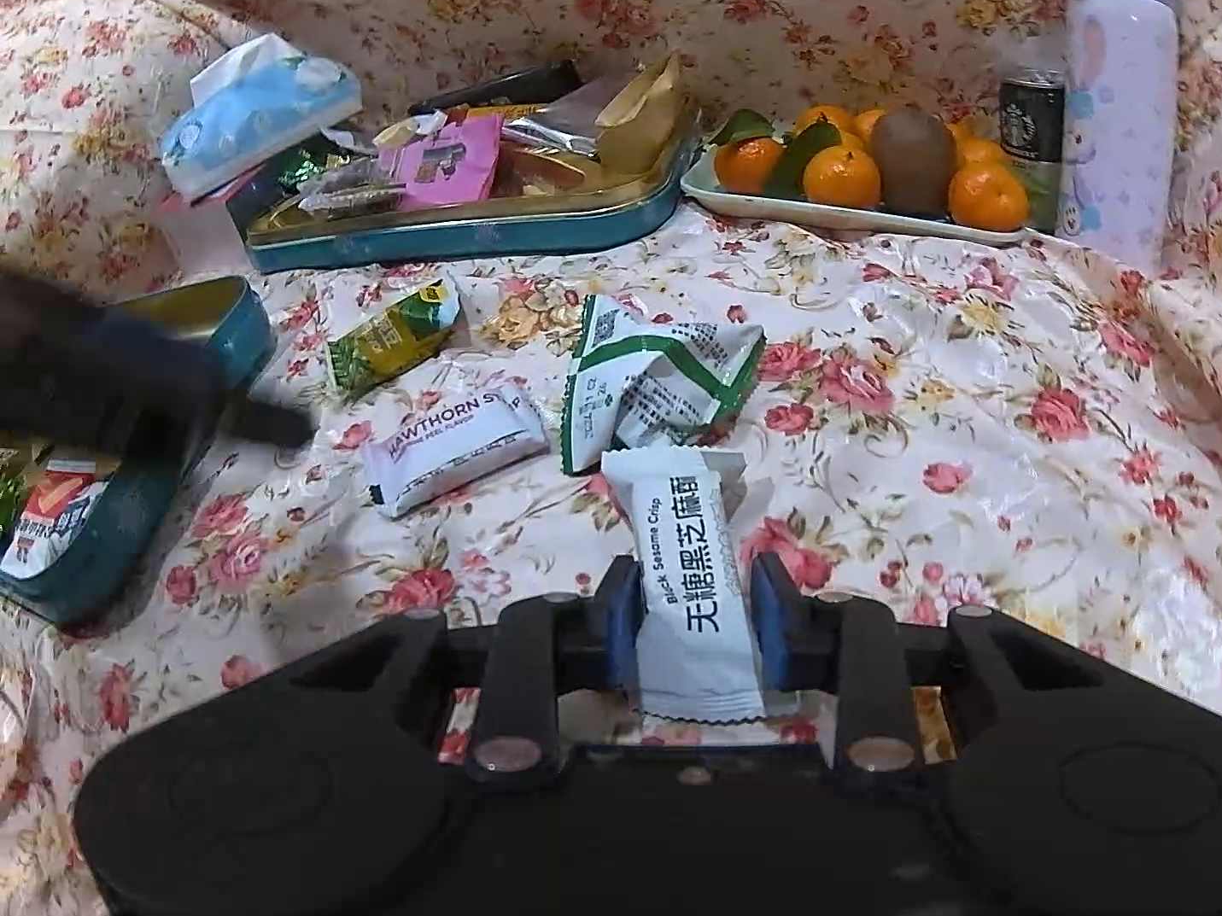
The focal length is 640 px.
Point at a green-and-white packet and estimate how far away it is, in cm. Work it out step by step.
Position in the image: (642, 382)
Edges: (567, 381), (731, 412)
Size in pixels = √((731 − 567)² + (412 − 381)²) = 167 px
Real size ≈ 5.4 cm
Distance from the camera = focal length × real size / size in pixels = 640 × 5.4 / 167 = 20.7 cm
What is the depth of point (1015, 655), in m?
0.077
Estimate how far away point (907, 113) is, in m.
0.306
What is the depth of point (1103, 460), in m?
0.187
